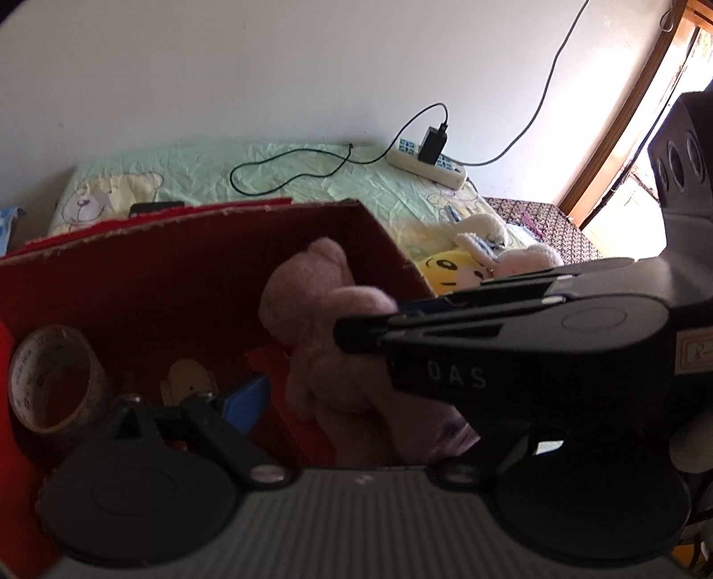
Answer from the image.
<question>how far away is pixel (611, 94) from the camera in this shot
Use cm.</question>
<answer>That's 83 centimetres.</answer>
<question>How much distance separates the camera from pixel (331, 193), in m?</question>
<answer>Looks like 0.48 metres.</answer>
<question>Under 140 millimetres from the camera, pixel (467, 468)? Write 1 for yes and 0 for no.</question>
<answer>1</answer>
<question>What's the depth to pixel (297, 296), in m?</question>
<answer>Approximately 0.18 metres.</answer>
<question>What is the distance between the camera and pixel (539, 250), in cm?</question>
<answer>It's roughly 29 centimetres from the lens.</answer>
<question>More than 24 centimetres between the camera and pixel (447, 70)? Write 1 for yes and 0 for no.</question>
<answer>1</answer>
